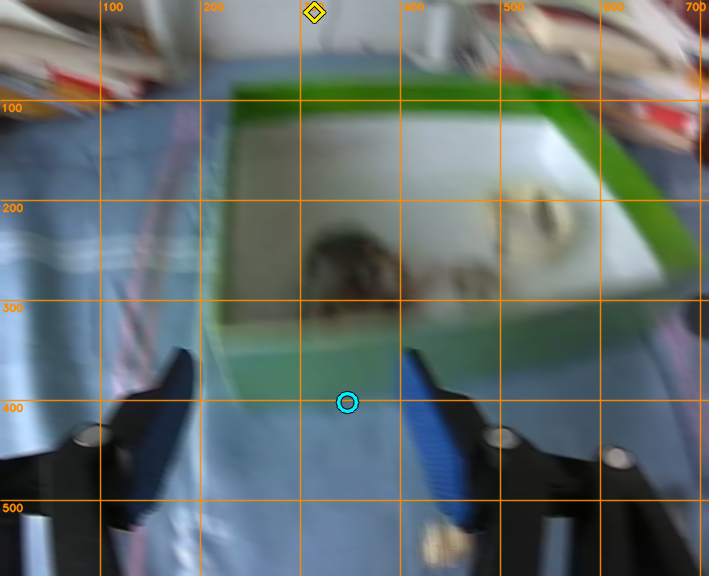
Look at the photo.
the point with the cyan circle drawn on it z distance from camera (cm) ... 21
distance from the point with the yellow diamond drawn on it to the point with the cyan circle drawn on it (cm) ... 49
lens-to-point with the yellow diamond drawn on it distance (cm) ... 46
